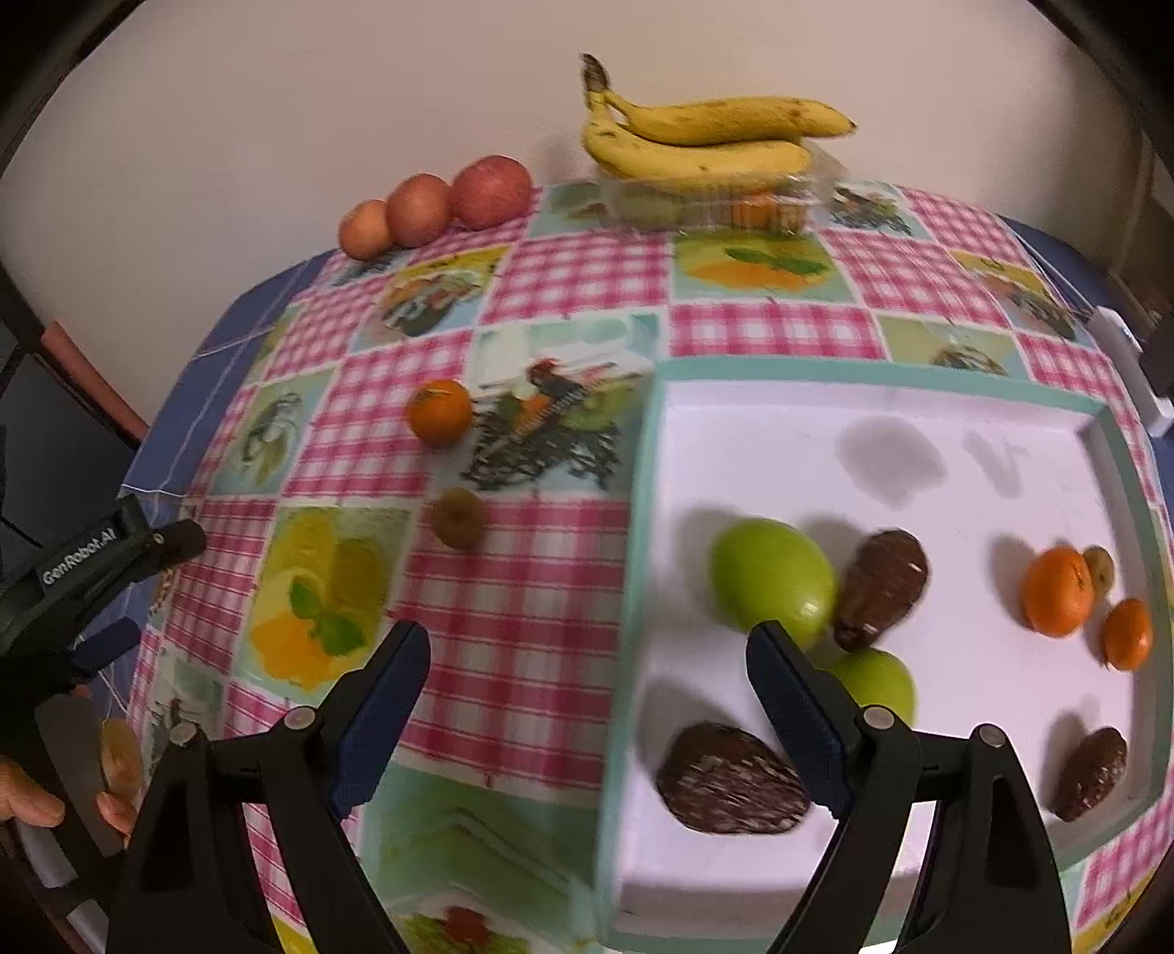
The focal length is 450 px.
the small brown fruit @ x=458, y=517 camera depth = 19.1 cm.
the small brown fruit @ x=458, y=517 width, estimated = 2.9 cm.
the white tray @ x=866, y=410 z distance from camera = 18.7 cm.
